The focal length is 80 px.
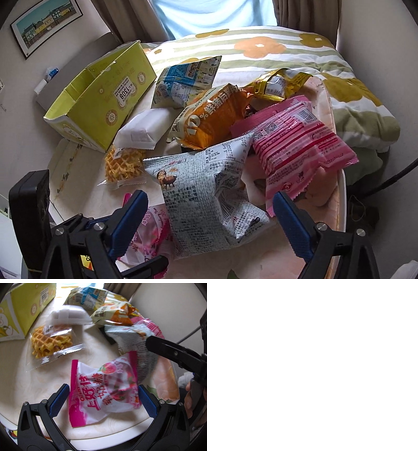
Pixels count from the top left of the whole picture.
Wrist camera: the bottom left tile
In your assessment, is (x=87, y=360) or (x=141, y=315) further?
(x=141, y=315)

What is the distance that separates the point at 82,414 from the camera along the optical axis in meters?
0.09

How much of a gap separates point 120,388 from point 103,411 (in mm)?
39

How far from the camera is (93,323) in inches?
6.50

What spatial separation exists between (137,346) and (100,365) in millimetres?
69

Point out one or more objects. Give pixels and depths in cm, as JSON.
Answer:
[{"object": "pale counter", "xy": [42, 381], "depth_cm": 9.7}, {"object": "waffle pack", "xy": [51, 343], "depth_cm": 10.3}]

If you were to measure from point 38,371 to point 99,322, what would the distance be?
15.5 cm

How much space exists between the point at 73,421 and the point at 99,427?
39mm

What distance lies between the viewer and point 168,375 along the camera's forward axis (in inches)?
6.89

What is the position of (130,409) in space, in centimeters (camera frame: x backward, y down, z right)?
(-8.3, 5.9, 3.3)

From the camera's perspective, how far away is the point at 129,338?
4.16 inches

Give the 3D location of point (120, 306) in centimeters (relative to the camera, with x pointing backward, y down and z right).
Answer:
(-14.0, -12.1, 3.7)

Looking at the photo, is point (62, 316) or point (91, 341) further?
point (91, 341)

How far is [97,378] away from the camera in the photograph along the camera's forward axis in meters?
0.09

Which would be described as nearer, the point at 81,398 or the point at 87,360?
the point at 81,398

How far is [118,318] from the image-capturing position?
0.445ft

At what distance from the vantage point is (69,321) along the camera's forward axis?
116 mm

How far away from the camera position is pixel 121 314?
132 millimetres
